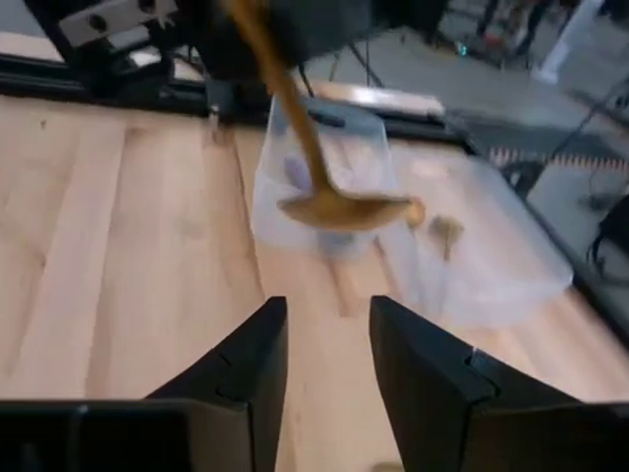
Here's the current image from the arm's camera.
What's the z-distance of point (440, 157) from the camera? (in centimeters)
68.9 centimetres.
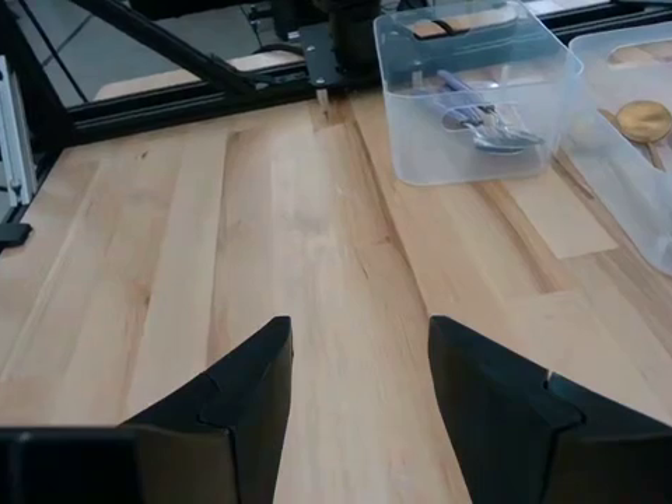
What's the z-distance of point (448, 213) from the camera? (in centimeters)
34.9 centimetres.
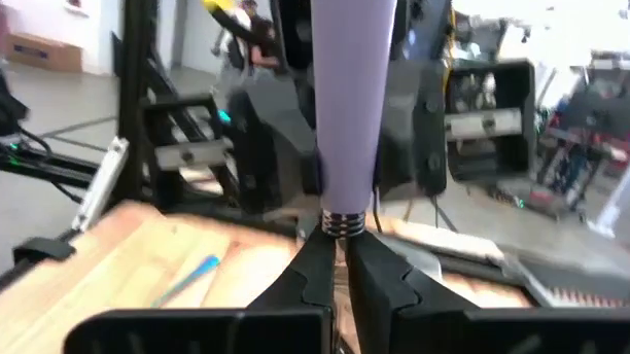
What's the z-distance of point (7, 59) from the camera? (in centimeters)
404.6 centimetres.
